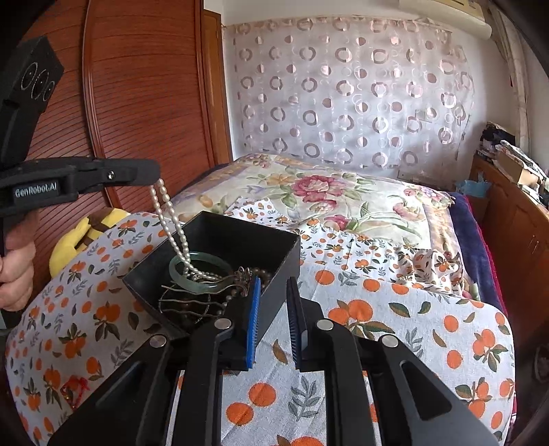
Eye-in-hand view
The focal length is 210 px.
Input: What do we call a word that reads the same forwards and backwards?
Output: It is called a palindrome.
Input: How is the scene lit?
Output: Mostly by daylight through a curtained window.
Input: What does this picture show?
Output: A gripper holds a beaded strand above an open black box of jewellery-like items on a patterned cloth, with a bed behind it.
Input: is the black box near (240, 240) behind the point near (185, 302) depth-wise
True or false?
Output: True
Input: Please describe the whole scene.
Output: In a bedroom, an open dark box holding bangles and tangled strands sits on a white cloth printed with orange fruit and leaves. Black gripper parts come in from the left and the bottom, and one of them holds up a beaded strand. Behind are a bed with a floral cover, a window with a circle-patterned sheer curtain, and reddish-brown wooden furniture.
